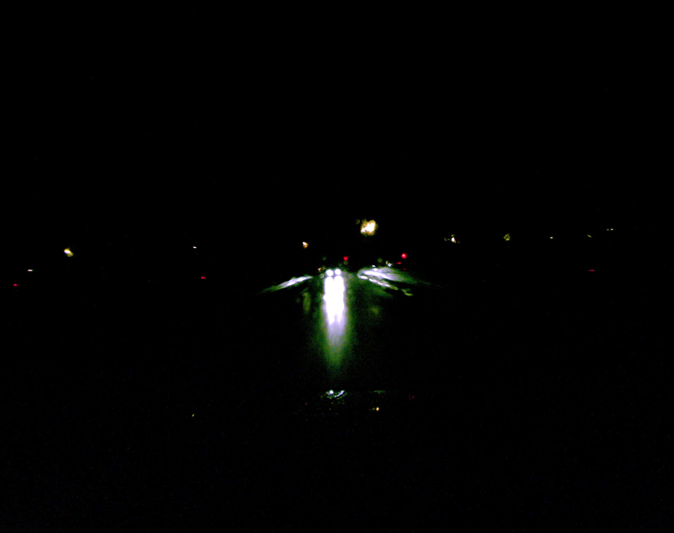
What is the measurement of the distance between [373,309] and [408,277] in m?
4.23

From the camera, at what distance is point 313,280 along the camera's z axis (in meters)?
29.7

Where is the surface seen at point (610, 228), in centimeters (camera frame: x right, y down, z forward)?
(2817, -425, 2453)

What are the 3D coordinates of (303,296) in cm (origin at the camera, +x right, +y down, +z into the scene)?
(-208, 162, 1422)

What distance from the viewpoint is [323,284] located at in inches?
903

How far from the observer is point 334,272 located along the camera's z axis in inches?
1501

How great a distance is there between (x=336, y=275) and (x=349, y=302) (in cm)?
2717

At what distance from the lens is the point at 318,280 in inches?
1175

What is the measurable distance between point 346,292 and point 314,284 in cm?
874

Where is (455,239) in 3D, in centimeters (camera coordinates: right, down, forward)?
(3032, -760, 6121)

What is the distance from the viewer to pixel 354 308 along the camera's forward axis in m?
9.36

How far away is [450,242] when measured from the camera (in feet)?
199

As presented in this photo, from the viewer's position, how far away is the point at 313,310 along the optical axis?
9.23m

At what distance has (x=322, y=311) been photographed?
29.3ft

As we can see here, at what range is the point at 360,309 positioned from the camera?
359 inches
